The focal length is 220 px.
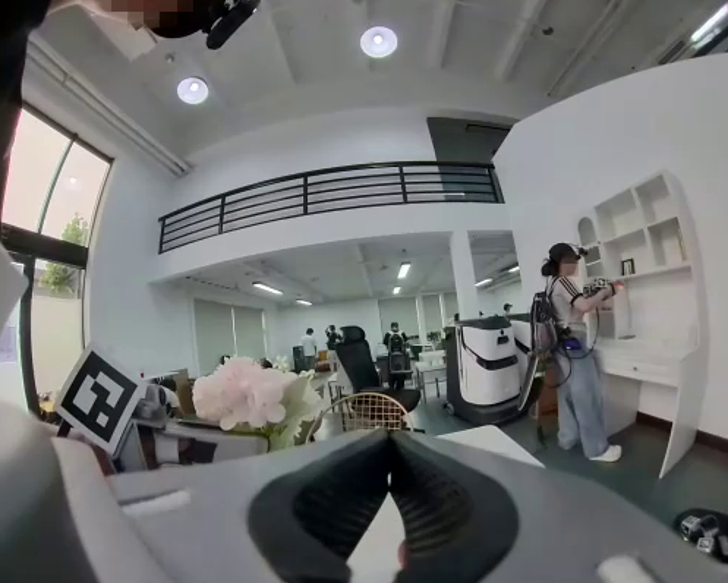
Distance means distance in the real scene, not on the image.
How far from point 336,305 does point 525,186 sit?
547.9 centimetres

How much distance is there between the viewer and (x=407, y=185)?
348.6cm

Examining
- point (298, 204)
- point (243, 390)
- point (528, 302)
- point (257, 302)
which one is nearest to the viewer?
point (243, 390)

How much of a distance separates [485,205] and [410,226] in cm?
128.9

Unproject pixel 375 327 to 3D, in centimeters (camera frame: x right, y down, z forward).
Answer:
(34.0, 106.7, 649.8)

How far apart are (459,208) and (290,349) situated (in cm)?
587.3

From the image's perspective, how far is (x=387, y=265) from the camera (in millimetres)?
5041

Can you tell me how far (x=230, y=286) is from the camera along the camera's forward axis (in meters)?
5.462

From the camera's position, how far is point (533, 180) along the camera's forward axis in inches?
90.20

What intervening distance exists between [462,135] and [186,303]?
7.758m

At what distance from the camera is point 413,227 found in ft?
10.262

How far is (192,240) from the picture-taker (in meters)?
3.535

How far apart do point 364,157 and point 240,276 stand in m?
3.563

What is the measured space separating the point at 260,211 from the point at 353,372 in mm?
3108

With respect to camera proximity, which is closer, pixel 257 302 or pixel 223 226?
pixel 223 226

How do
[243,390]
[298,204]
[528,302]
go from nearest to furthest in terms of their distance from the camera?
[243,390]
[528,302]
[298,204]

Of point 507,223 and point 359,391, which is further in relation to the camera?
point 507,223

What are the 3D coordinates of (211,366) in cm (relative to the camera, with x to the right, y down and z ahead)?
(-374.4, 171.3, 468.9)

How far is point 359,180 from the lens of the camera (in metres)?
3.514

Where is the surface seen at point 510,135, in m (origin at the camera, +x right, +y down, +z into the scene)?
(2.115, -2.458, 2.609)

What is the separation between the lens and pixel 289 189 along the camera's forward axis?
3.536m

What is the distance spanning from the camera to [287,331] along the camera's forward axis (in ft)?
21.678
